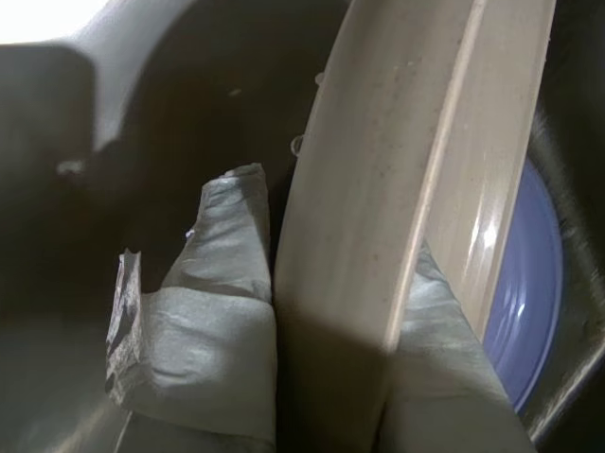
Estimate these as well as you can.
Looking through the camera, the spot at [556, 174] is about 432mm away.
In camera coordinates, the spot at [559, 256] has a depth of 419mm.
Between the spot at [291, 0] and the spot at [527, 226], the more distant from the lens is the spot at [527, 226].
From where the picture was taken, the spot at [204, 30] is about 268mm away.
